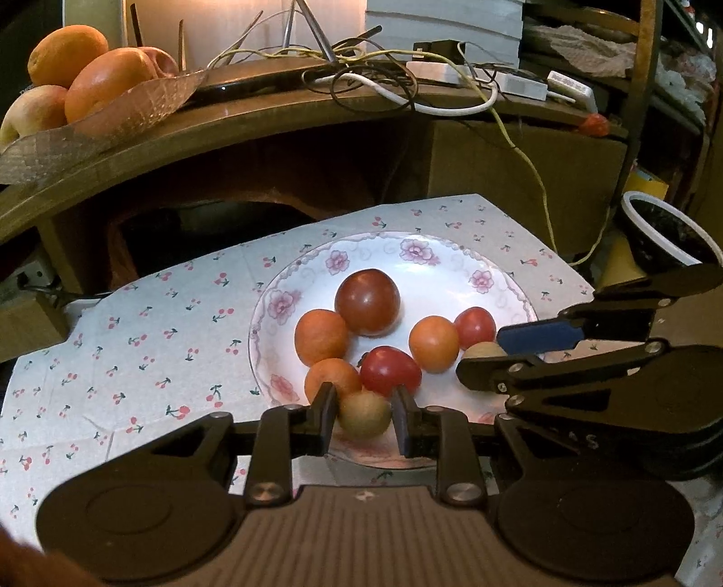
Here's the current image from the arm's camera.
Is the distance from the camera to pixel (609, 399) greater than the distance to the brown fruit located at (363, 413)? no
